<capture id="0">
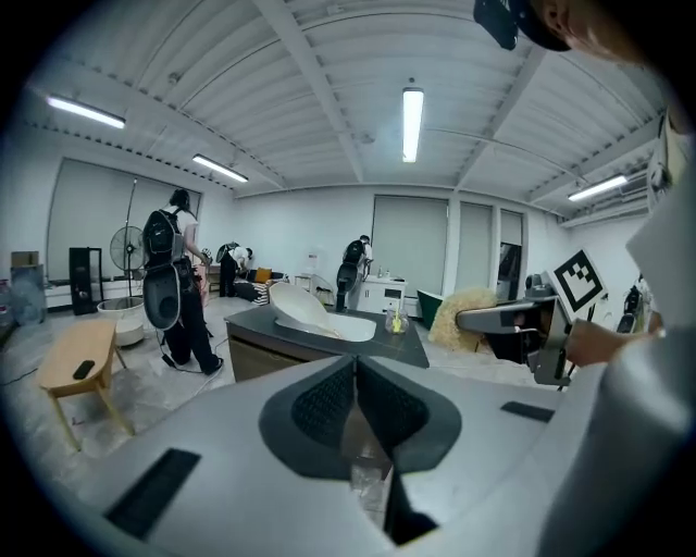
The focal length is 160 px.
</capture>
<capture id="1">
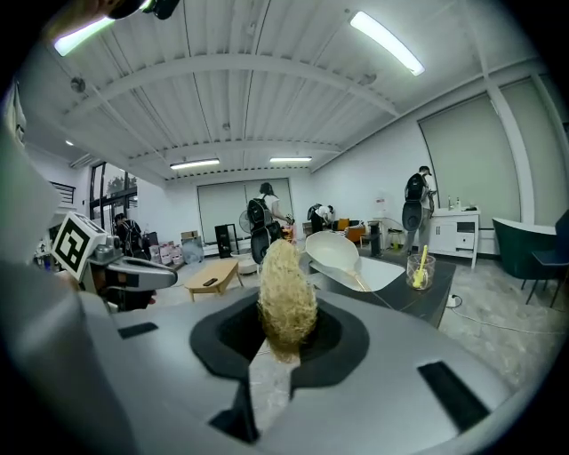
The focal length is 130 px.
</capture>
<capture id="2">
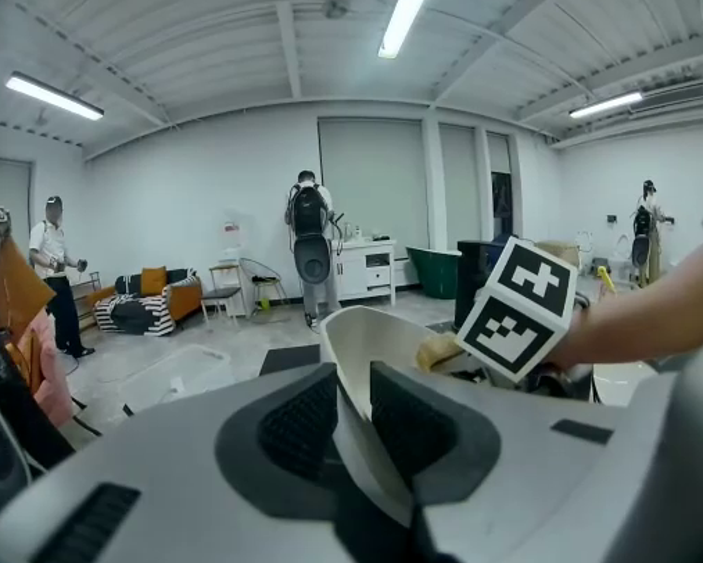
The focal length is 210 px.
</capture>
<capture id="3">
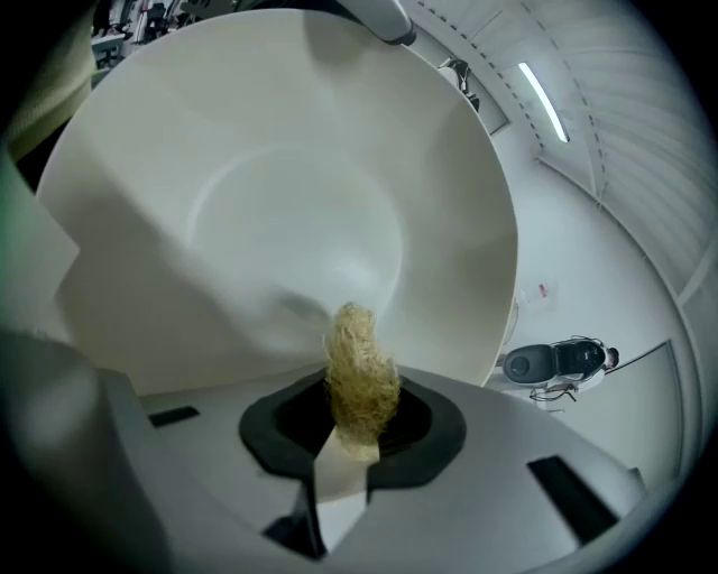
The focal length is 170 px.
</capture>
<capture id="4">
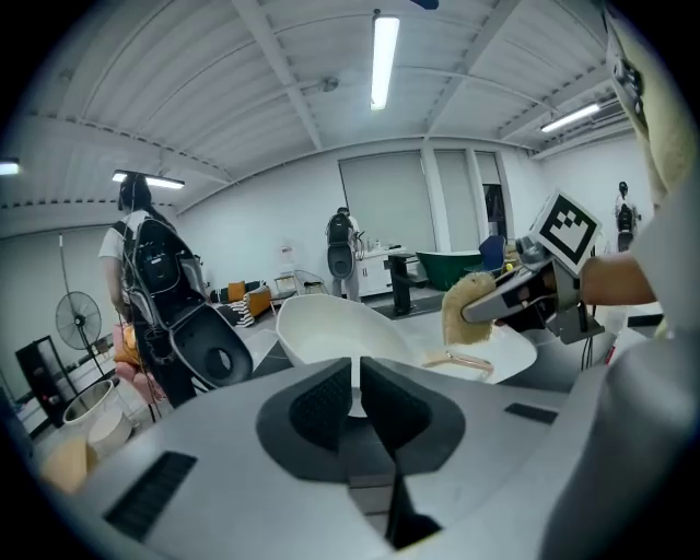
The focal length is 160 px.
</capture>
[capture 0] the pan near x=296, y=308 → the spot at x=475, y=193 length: 3.82 m
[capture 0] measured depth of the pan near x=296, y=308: 0.83 m
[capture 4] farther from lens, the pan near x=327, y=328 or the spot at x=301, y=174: the spot at x=301, y=174
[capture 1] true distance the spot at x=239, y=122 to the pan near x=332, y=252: 2.60 m
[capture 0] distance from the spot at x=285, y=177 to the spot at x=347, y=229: 1.89 m
